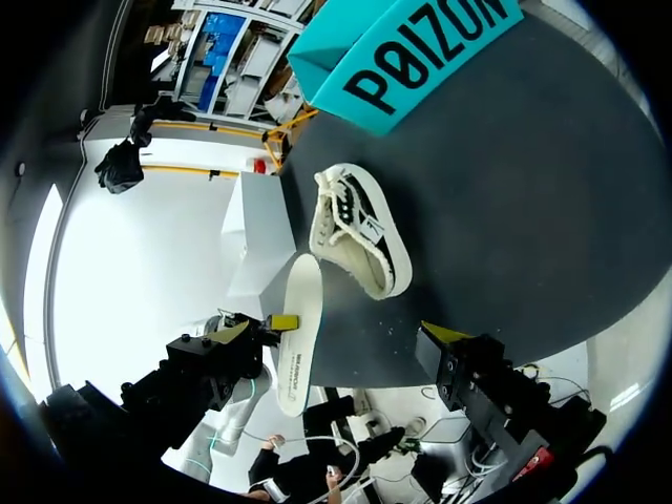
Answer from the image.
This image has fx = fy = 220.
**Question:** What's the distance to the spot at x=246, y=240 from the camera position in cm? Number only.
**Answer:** 53

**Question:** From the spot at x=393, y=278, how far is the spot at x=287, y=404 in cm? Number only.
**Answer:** 23

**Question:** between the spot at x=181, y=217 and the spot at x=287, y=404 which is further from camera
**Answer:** spot at x=181, y=217

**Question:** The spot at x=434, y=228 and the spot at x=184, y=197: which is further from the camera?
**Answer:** spot at x=184, y=197

